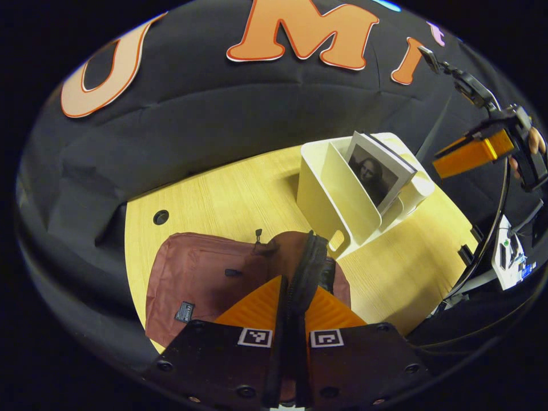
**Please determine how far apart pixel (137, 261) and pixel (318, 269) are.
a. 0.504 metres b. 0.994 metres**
a

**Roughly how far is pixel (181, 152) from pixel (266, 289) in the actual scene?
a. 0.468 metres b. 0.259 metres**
a

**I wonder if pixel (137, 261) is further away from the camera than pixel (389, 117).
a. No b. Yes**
a

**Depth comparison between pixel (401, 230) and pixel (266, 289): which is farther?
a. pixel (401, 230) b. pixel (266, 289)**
a

